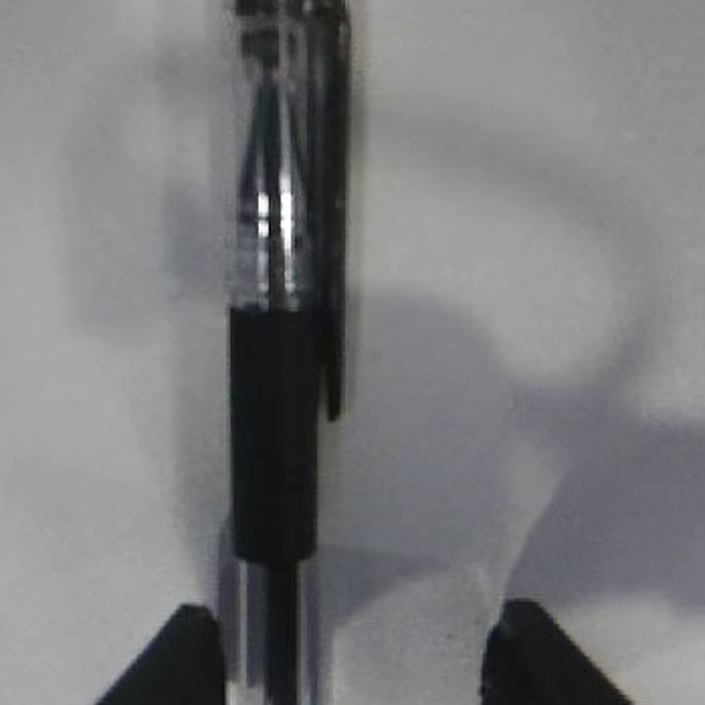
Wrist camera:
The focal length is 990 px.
Find: distance between gripper tips and the pen at (277, 382). Roughly is fine. Answer: My estimate: 3 cm.
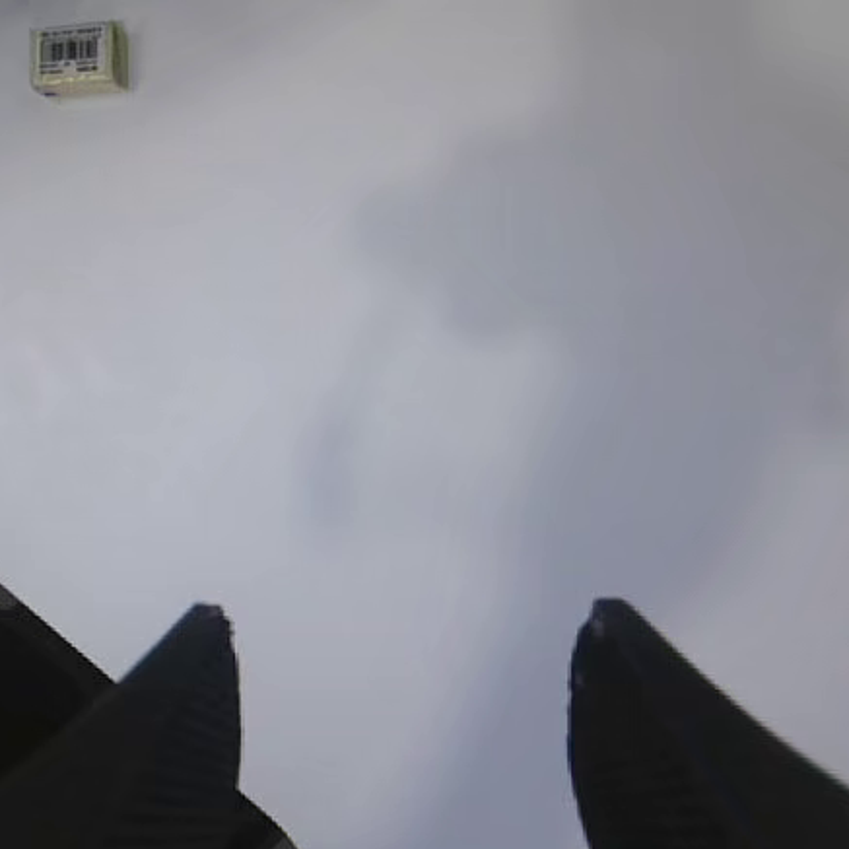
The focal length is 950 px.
Find: distance between gripper tips and the eraser at (78, 55). Roughly is fine. Answer: My estimate: 30 cm.
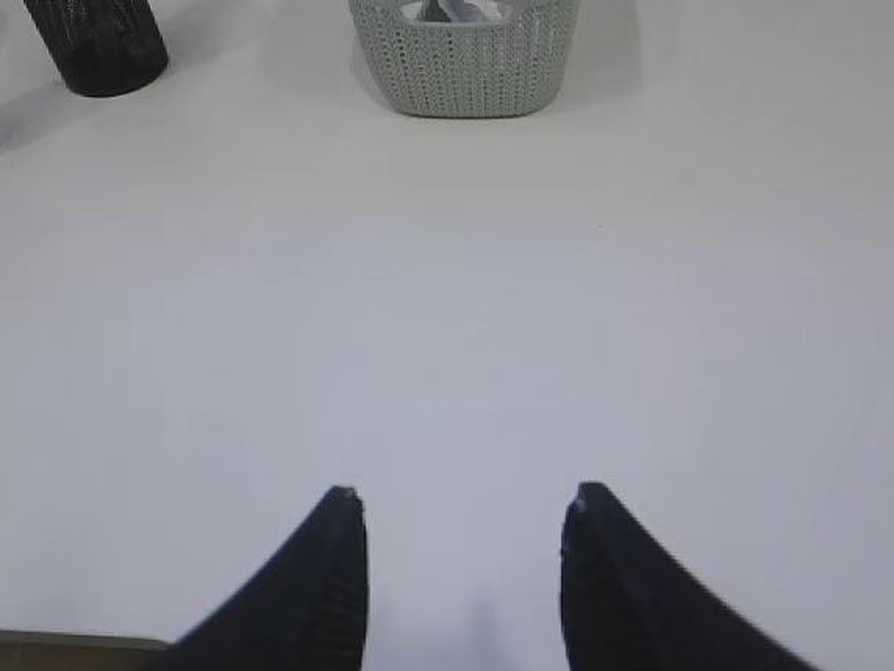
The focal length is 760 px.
Find: distance between gripper tips and the green woven basket at (466, 55). Roughly is fine. Answer: My estimate: 42 cm.
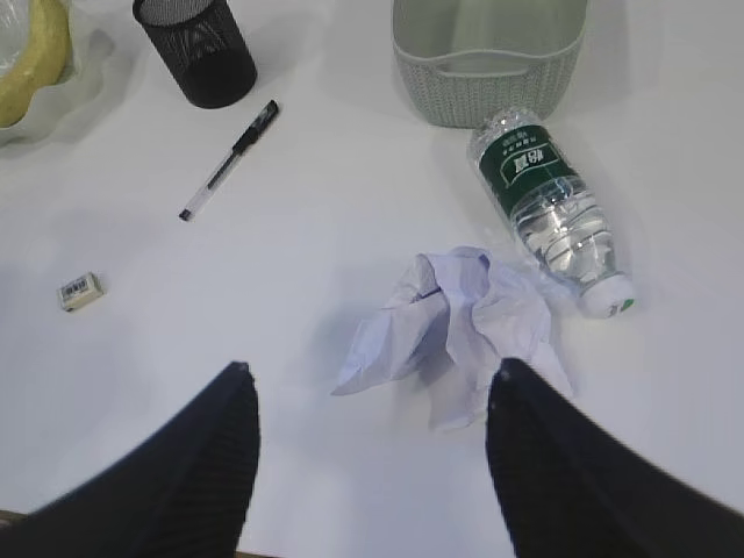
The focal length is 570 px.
Find: distance between gripper tips and the bottle at (548, 207). Roughly is fine. Answer: My estimate: 31 cm.
